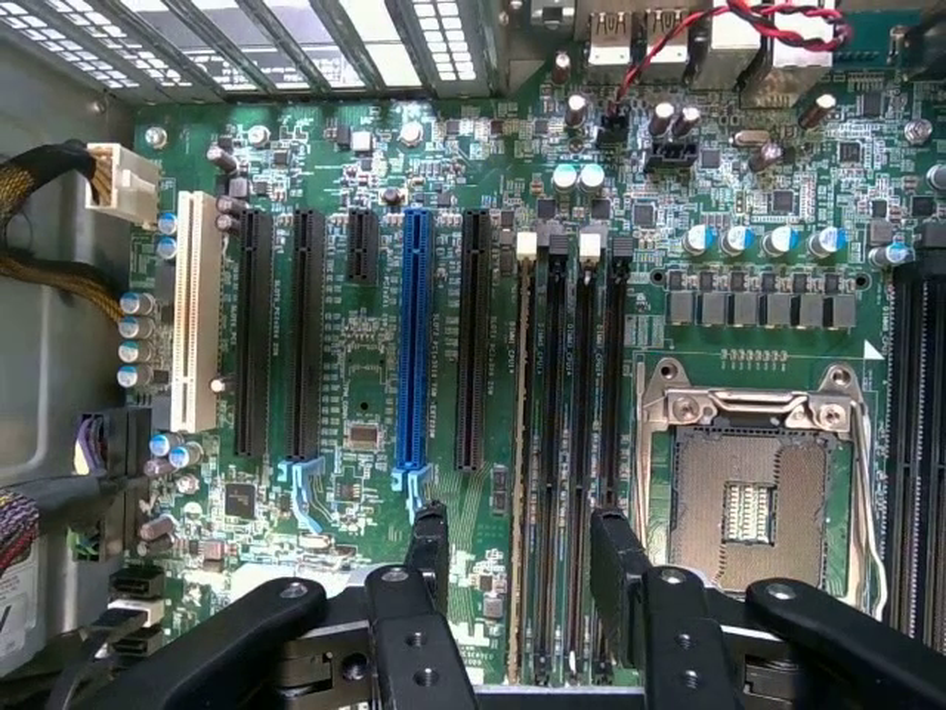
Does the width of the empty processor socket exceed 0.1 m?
No
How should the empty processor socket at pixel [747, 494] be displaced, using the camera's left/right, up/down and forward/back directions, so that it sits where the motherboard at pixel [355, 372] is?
Left 0.136 m, up 0.041 m, forward 0.018 m
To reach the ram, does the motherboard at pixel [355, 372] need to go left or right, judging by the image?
Right
